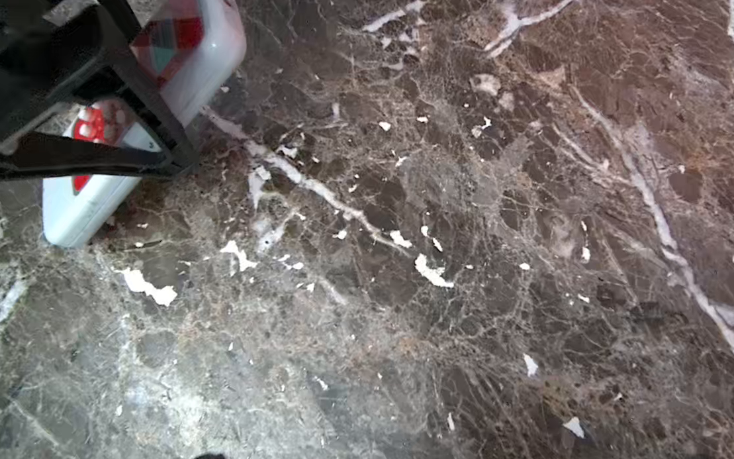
Query: In this picture, how far from the camera is point (449,240)? Round it.
Result: 8 in
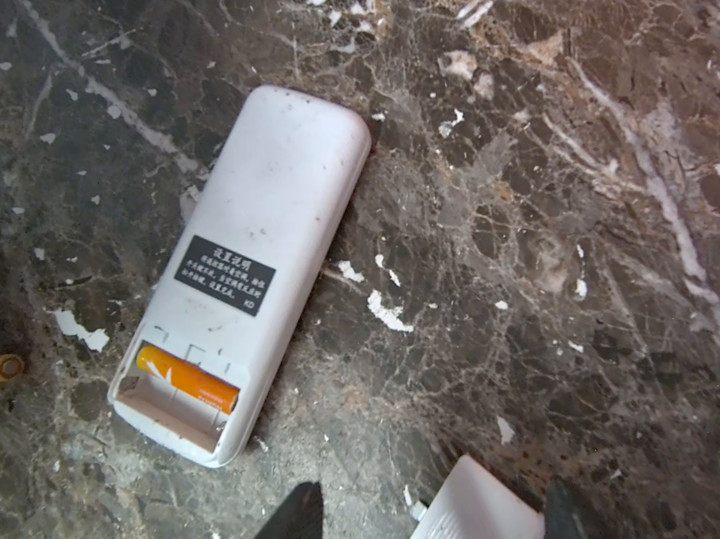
Query: In this picture, how far from the camera is point (19,360)? Round it.
Result: 8 in
